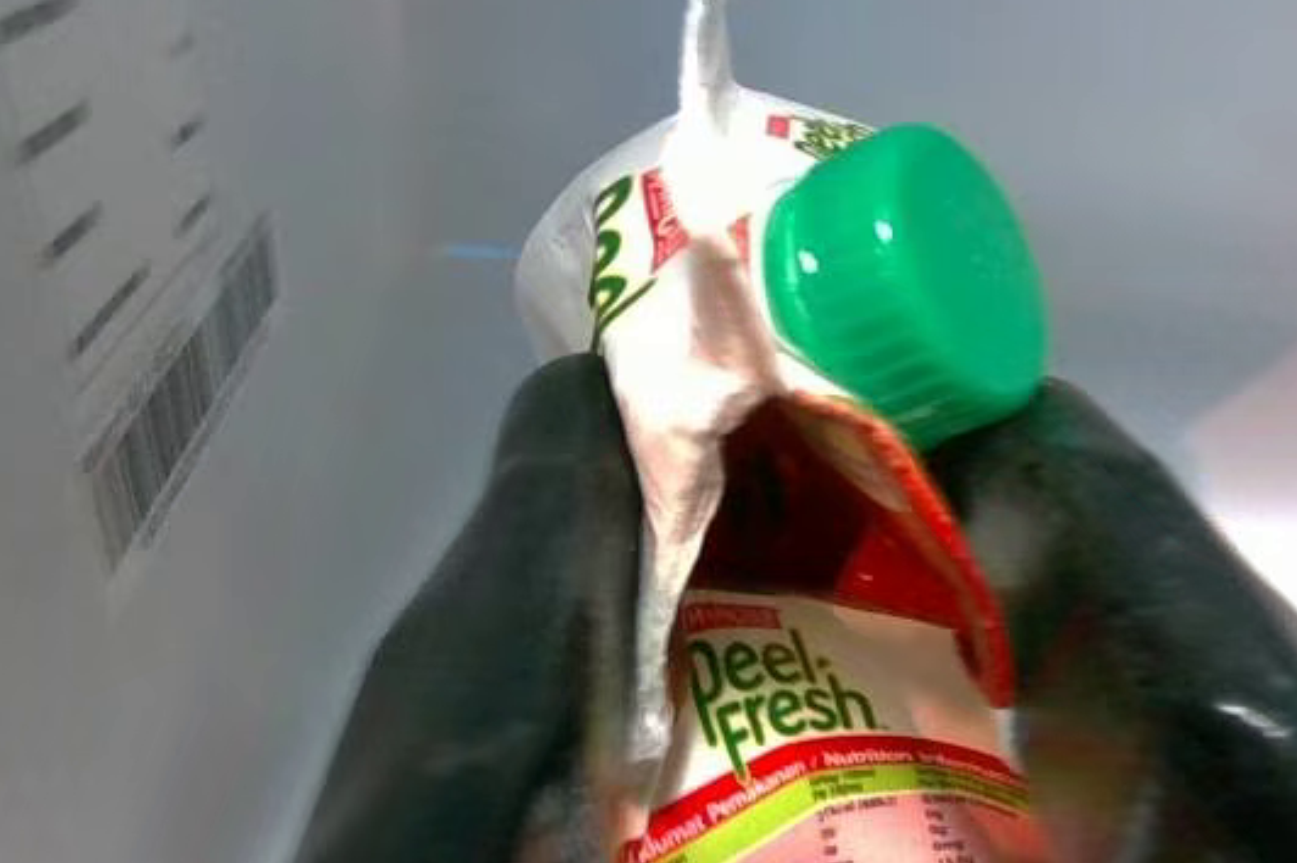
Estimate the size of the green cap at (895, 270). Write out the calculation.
True span ≈ 2.5 cm
Endpoints: (834, 147), (973, 427)
Span in the image = √((973 − 834)² + (427 − 147)²) = 313 px
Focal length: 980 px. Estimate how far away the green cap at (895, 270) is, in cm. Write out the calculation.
Distance from the camera = focal length × true span ÷ span in the image = 980 × 2.5 ÷ 313 = 7.8 cm
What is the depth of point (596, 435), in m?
0.075
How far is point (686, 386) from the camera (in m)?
0.074
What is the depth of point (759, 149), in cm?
8.5
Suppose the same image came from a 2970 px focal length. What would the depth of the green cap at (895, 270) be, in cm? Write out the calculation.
Distance from the camera = focal length × true span ÷ span in the image = 2970 × 2.5 ÷ 313 = 23.7 cm
